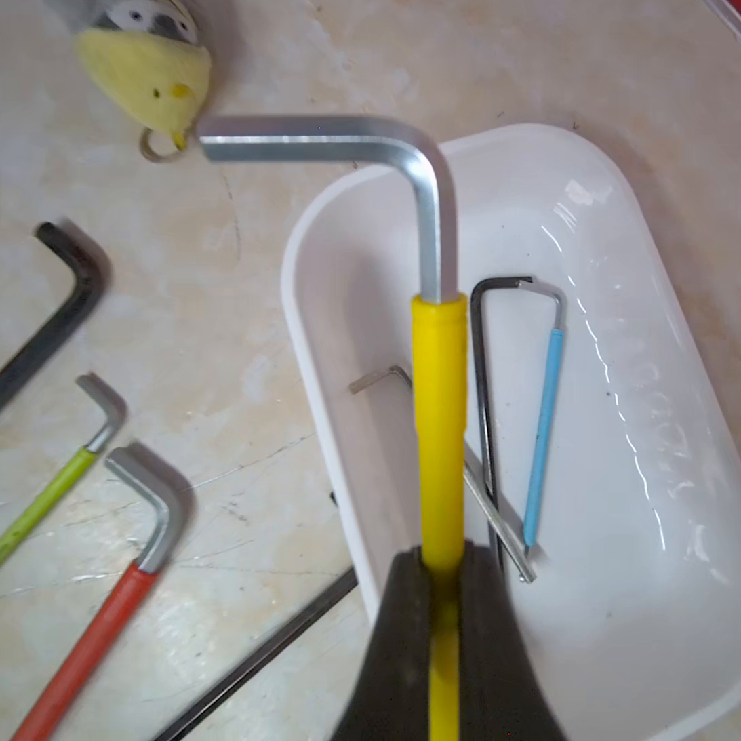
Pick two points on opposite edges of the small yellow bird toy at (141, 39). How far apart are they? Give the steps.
Physical span ~ 6.5 cm
Edges: (86, 73), (195, 8)
Span in pixels = sqrt((195 - 86)**2 + (73 - 8)**2) = 127 px
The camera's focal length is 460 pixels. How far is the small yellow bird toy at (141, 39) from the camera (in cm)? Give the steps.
Distance = focal length * physical span / span in pixels = 460 * 6.5 / 127 = 23.5 cm
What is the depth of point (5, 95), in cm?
26.3
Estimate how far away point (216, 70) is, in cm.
27.8
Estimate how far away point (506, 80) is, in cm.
29.5
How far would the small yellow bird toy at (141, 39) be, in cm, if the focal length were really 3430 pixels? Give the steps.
Distance = focal length * physical span / span in pixels = 3430 * 6.5 / 127 = 175.6 cm
